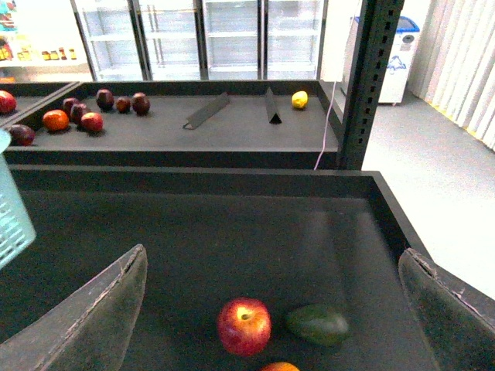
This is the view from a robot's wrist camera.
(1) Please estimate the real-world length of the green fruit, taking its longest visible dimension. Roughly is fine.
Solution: about 9 centimeters
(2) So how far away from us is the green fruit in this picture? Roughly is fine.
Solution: about 46 centimeters
